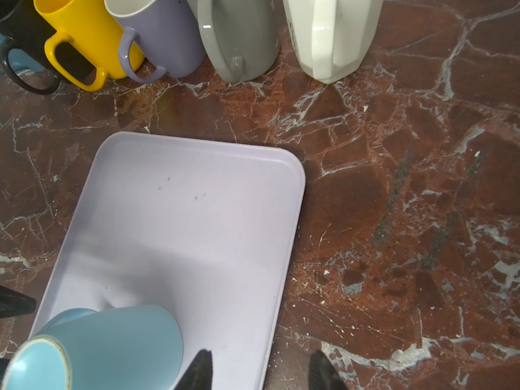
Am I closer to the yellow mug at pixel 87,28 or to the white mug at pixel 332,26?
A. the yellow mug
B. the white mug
B
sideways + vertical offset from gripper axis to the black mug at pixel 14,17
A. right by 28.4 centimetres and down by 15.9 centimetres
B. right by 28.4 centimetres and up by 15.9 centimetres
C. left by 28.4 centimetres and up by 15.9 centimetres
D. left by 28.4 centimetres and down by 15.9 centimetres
C
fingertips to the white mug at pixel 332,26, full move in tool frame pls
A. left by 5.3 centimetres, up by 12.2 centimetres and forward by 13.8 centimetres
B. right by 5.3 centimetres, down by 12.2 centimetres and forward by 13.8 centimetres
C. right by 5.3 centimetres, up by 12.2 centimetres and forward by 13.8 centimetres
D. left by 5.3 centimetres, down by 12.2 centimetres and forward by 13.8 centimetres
C
